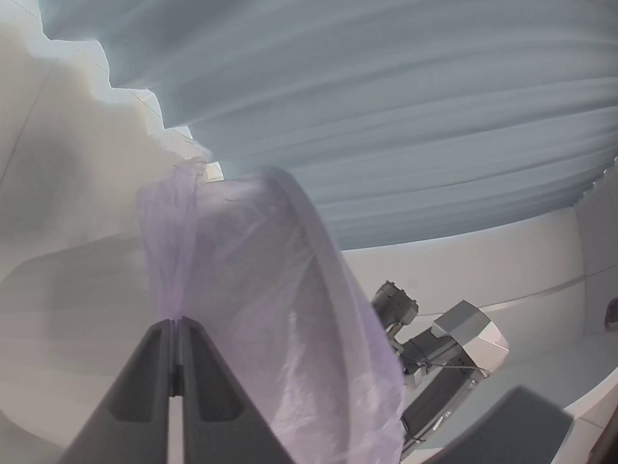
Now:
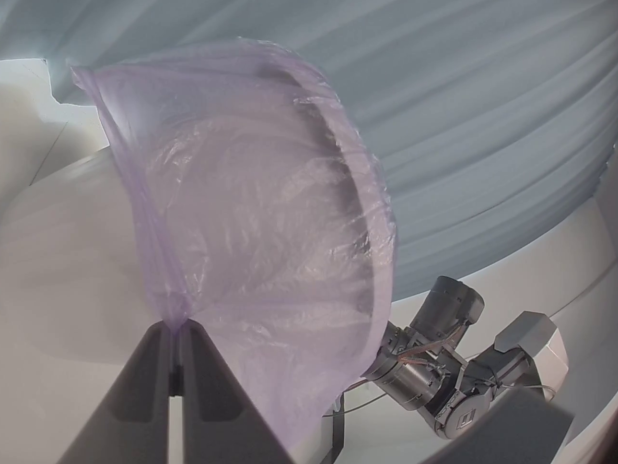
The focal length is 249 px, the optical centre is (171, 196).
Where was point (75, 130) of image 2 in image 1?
[67, 65]
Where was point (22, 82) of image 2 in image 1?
[12, 19]
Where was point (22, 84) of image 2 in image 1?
[12, 21]
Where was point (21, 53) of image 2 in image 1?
out of view
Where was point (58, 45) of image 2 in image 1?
out of view
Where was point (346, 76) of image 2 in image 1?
[337, 34]
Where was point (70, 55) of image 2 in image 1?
out of view
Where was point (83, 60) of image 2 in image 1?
out of view
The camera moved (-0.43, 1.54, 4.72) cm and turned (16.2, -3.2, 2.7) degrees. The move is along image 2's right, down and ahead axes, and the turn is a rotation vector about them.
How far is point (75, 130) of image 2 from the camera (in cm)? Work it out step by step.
In image 1: (67, 65)
Lens distortion: too large to triangulate
Estimated depth ≈ 55.7 cm
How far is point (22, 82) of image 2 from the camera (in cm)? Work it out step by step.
In image 1: (12, 19)
Lens distortion: too large to triangulate
Estimated depth ≈ 47.3 cm
